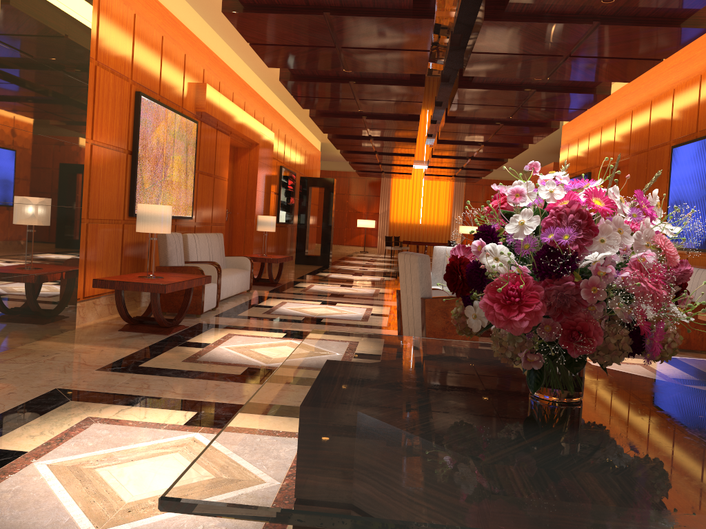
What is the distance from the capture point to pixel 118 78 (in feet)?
21.7

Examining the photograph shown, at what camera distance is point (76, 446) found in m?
3.03

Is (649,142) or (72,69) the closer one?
(72,69)

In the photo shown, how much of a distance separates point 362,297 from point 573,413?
8.76m

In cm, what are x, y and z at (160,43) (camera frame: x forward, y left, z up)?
(766, 242, 246)

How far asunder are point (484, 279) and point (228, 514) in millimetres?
884

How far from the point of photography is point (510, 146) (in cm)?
1451

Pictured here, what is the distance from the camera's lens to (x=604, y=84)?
343 inches

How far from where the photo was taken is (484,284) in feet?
5.13

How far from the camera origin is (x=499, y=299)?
146 centimetres

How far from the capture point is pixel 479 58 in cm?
733

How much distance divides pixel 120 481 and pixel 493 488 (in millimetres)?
2155

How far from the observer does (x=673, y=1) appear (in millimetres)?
5493

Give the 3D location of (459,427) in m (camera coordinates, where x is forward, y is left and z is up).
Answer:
(1.36, -0.24, -0.42)

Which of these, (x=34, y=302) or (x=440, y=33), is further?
(x=440, y=33)

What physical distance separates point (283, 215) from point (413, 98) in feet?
22.5

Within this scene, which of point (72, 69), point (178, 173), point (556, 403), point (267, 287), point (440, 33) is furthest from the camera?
point (267, 287)

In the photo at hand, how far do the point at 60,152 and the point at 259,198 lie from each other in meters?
7.27

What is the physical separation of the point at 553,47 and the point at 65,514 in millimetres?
6347

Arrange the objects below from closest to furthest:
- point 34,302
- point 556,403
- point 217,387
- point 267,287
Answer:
point 556,403 < point 217,387 < point 34,302 < point 267,287

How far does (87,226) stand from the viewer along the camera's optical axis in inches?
244

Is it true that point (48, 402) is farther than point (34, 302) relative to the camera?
No

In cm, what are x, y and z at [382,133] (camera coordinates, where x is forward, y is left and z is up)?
(1354, -65, 237)
